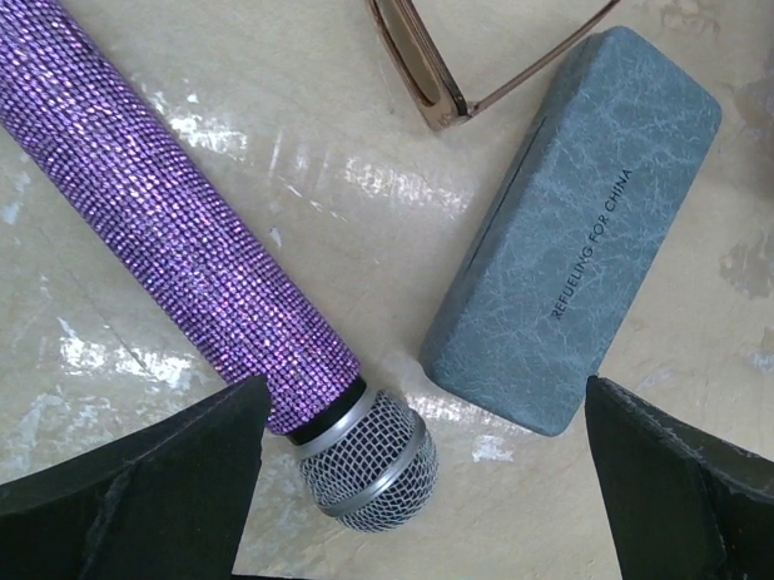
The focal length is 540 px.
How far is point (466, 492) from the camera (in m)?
0.252
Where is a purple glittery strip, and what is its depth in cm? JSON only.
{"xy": [24, 56], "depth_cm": 15.8}
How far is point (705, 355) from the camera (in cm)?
28.1
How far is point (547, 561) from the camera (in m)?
0.269
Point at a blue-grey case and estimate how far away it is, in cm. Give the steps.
Pixel: (618, 139)
Opposite edges: (484, 407), (661, 54)
Span in pixels = √((661 - 484)² + (407 - 54)²) = 395 px
Real span ≈ 15.8 cm
Depth = focal length × real span / span in pixels = 540 × 15.8 / 395 = 21.6 cm
